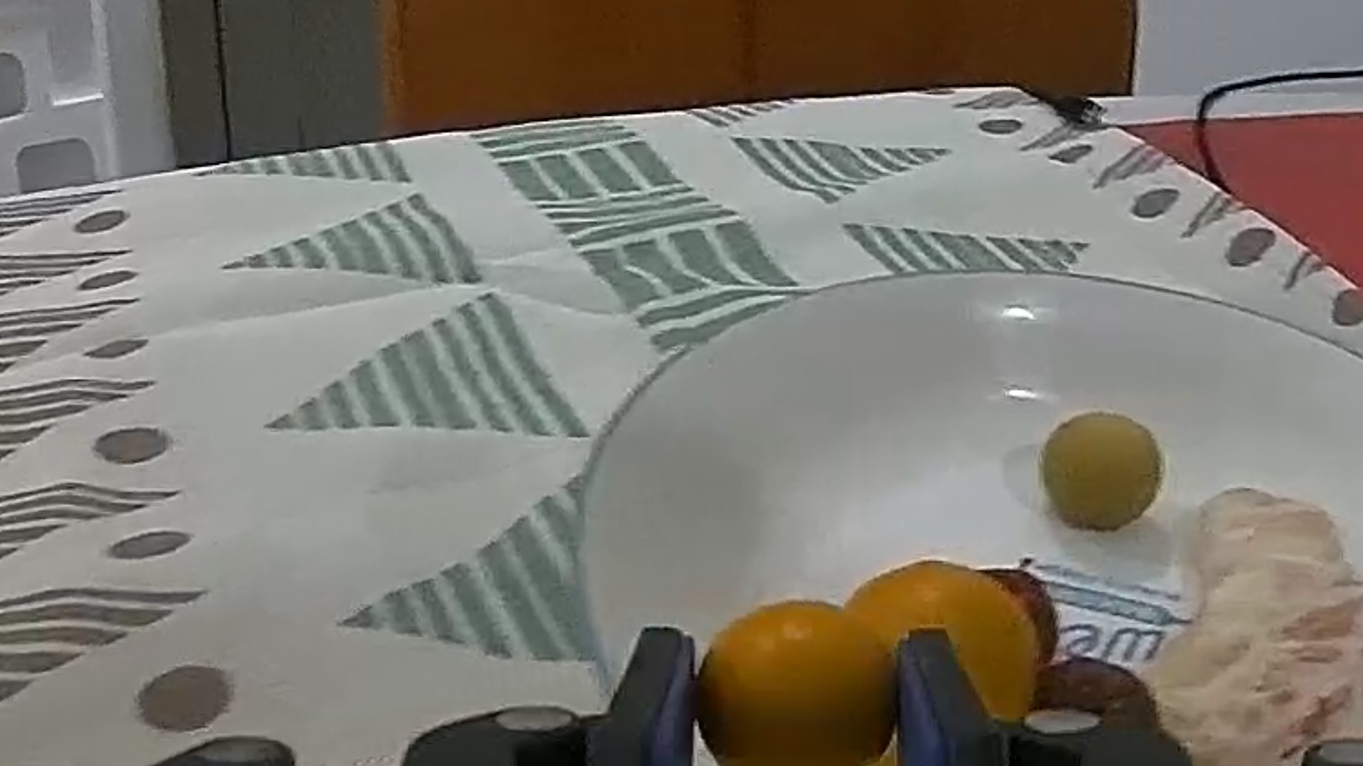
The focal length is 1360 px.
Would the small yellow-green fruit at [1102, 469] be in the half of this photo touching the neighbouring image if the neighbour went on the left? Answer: no
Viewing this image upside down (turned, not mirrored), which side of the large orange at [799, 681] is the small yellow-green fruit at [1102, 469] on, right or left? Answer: left
